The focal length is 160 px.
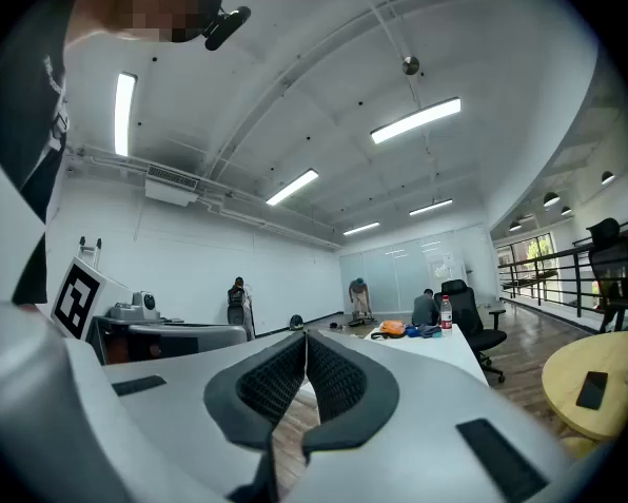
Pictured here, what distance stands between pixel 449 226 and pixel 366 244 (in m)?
3.07

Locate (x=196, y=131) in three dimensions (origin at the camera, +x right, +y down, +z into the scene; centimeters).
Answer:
(-193.2, -202.4, 188.8)

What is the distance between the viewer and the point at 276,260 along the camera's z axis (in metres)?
4.59

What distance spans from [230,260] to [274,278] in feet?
4.45

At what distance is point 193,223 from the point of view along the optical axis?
300.5 centimetres

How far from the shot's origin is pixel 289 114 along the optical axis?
213.5 cm

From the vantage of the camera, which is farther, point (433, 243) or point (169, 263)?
point (433, 243)

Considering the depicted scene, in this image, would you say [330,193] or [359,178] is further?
[330,193]

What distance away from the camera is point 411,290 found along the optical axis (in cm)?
485.4

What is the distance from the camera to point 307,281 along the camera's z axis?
210.01 inches

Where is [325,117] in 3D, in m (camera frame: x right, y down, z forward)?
(0.213, -2.311, 2.280)

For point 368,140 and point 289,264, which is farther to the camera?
point 289,264

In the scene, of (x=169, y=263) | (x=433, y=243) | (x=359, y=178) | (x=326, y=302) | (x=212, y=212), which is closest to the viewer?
(x=169, y=263)

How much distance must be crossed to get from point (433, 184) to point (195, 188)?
6096 mm

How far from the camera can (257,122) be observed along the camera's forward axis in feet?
6.41

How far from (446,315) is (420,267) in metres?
4.92

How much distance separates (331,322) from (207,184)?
5.17m

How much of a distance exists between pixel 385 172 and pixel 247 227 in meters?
4.02

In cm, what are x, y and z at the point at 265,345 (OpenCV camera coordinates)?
(-2.8, 5.4, 8.1)

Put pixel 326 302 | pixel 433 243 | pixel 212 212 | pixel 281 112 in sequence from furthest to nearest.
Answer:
1. pixel 326 302
2. pixel 433 243
3. pixel 212 212
4. pixel 281 112

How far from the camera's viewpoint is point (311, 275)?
5.56 m

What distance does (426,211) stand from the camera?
16.127ft

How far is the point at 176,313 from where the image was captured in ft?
7.82
